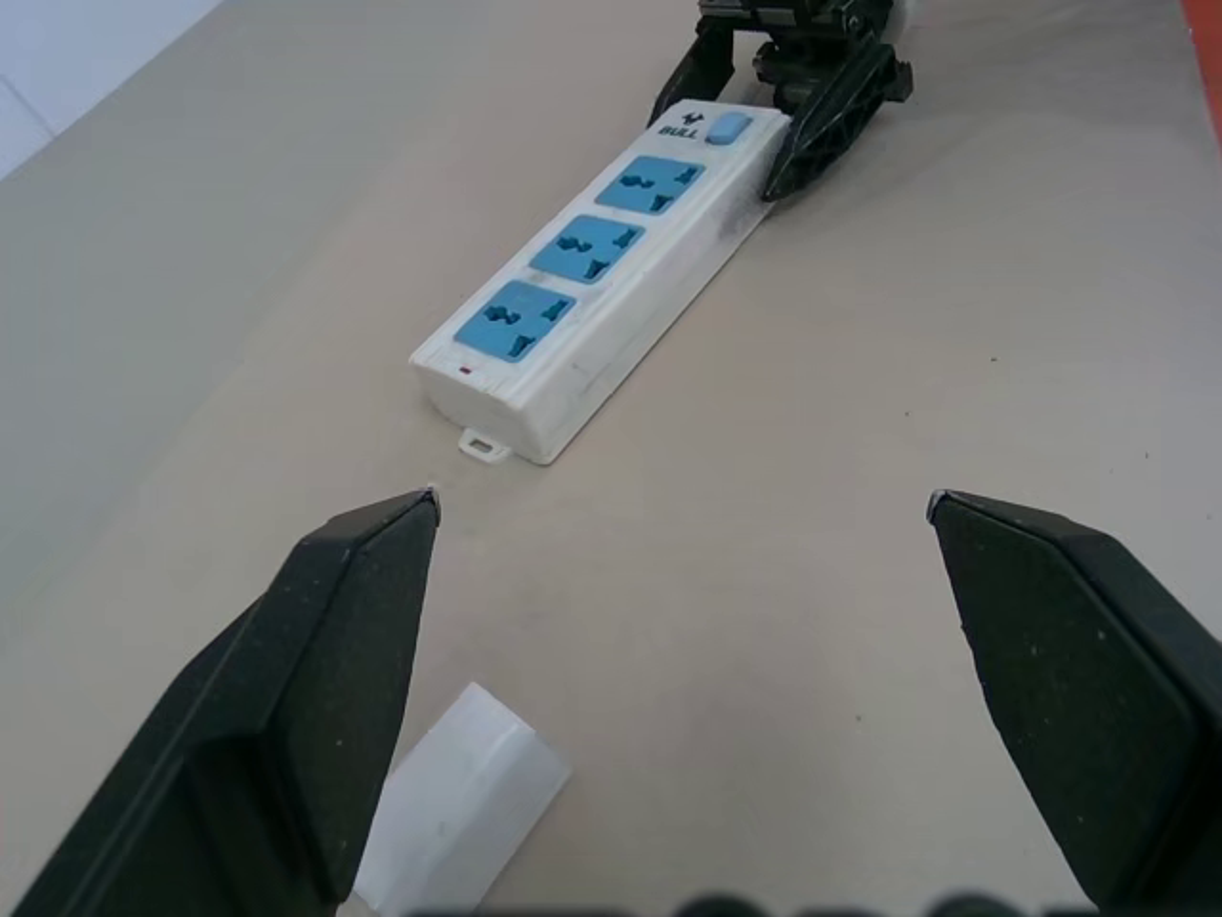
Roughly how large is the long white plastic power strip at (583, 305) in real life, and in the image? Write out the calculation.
Actual size: about 17.4 cm
Endpoints: (462, 427), (778, 111)
Apparent size = sqrt((778 - 462)^2 + (427 - 111)^2) = 447 px
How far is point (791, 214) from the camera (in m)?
0.308
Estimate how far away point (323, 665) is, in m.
0.065
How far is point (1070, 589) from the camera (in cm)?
7.2
